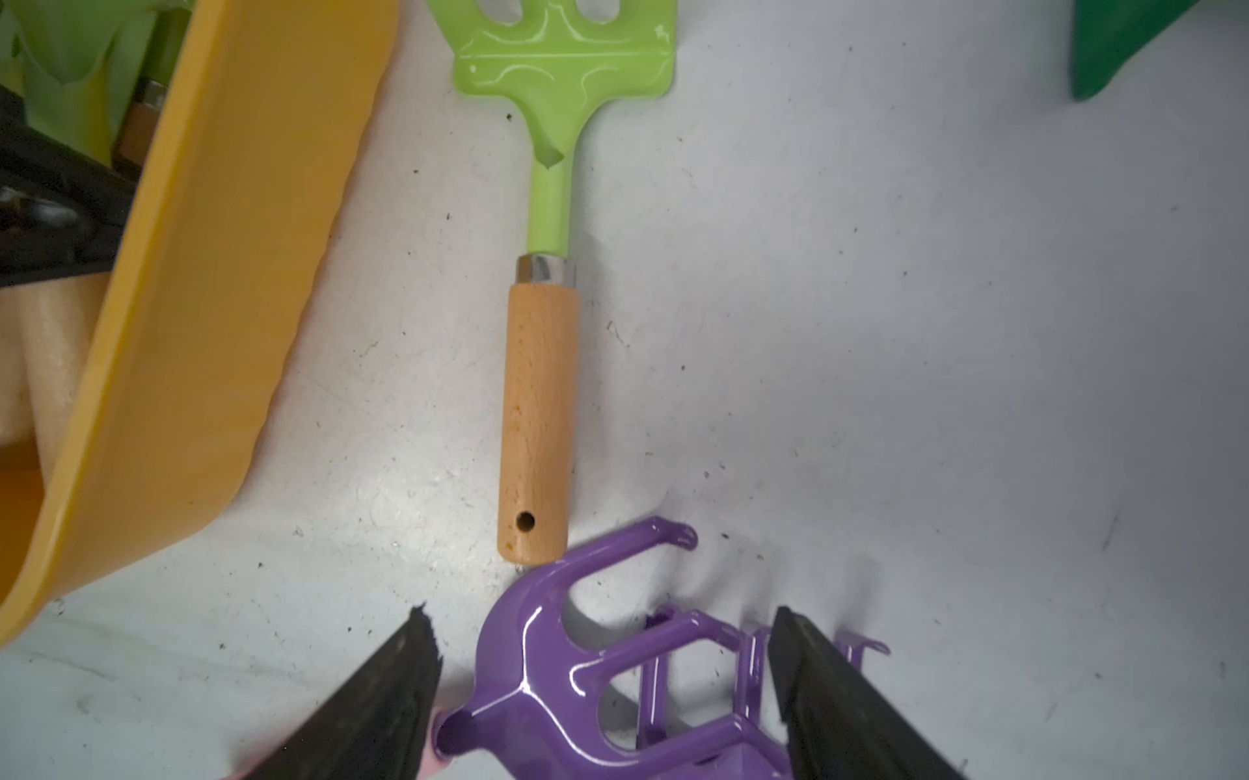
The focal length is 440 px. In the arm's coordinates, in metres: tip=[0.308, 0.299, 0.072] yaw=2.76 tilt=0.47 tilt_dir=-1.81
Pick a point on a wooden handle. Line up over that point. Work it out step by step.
Wooden handle: pixel (544, 307)
Where the gripper would land: (621, 552)
Error right in the picture ≈ -0.022 m
Error up in the picture ≈ 0.073 m
Picture right, in the arm's axes = (cos(yaw), sin(yaw)) = (cos(2.76), sin(2.76)) = (-0.928, 0.372)
Picture up, in the arm's axes = (-sin(yaw), cos(yaw)) = (-0.372, -0.928)
Move = error right × picture right + error up × picture up = -0.022 × (-0.928, 0.372) + 0.073 × (-0.372, -0.928) = (-0.007, -0.076) m
Goal = tip + move = (0.308, 0.299) + (-0.007, -0.076) = (0.301, 0.223) m
Distance to move = √((-0.007)² + (-0.076)²) = 0.076 m
Lined up to begin with (within 0.02 m)? 0.076 ≥ 0.02, so no
